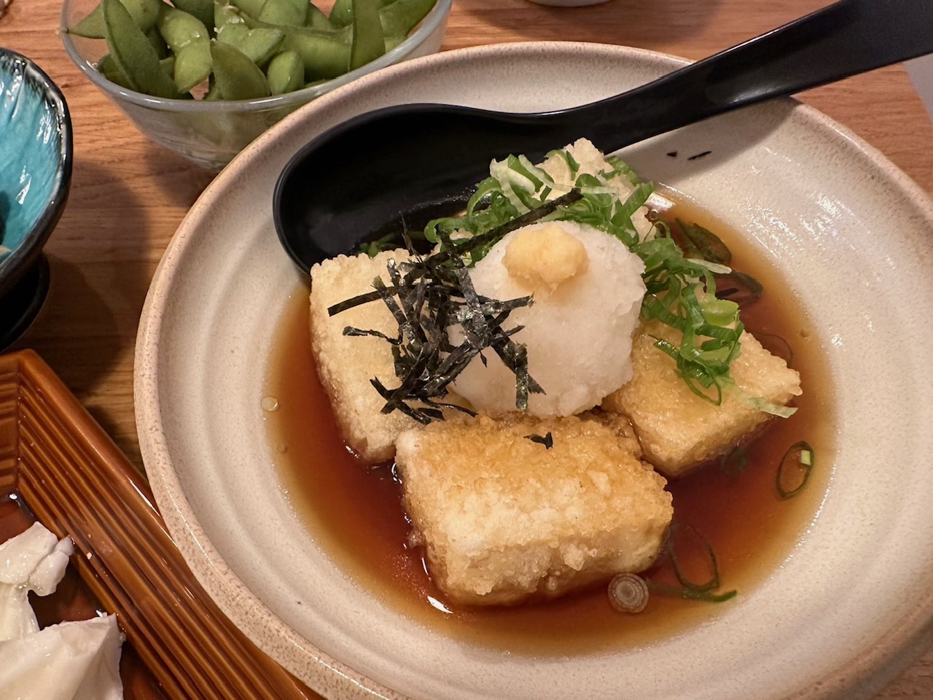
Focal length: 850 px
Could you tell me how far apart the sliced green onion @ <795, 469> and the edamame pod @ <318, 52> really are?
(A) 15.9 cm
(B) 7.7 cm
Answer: A
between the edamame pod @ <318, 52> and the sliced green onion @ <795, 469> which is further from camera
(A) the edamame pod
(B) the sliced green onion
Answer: A
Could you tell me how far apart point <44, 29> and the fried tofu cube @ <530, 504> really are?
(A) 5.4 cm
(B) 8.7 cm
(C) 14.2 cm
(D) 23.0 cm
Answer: D
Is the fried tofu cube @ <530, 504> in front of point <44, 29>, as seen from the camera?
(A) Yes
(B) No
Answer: A
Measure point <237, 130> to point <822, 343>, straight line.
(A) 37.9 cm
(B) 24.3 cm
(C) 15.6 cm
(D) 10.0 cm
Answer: C
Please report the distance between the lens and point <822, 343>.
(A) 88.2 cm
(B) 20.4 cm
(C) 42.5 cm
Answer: B
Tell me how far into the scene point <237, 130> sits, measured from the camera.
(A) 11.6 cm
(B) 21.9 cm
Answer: B
